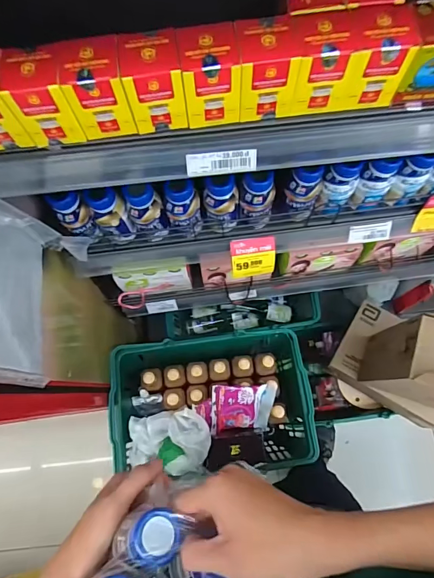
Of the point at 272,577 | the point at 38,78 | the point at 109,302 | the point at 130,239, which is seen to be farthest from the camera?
the point at 109,302

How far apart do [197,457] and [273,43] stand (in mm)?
821

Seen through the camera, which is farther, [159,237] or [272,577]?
[159,237]

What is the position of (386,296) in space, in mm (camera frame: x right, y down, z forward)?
(571, 26, 1265)

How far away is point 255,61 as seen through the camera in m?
0.338

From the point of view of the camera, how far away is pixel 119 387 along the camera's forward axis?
899 millimetres

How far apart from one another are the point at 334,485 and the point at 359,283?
64.2cm

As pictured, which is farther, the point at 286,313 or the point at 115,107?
the point at 286,313

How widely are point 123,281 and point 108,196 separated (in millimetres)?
320

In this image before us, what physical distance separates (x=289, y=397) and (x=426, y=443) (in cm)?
70.0

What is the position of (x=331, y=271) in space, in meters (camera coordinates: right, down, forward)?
(0.283, -0.042, 0.931)

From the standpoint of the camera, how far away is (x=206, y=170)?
430 mm

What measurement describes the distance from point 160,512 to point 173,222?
0.432 meters

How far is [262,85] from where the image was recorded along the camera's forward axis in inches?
14.16

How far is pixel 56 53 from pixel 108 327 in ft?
2.222

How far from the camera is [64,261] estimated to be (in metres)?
0.695

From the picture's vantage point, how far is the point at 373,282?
1268 millimetres

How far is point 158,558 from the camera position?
1.018ft

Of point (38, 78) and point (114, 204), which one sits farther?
point (114, 204)

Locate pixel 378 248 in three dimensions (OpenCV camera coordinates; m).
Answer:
(0.381, -0.095, 0.888)

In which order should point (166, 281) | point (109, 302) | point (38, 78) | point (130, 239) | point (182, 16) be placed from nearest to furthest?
1. point (38, 78)
2. point (182, 16)
3. point (130, 239)
4. point (166, 281)
5. point (109, 302)

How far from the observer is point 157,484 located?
376mm

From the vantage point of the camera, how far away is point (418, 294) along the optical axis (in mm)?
1263
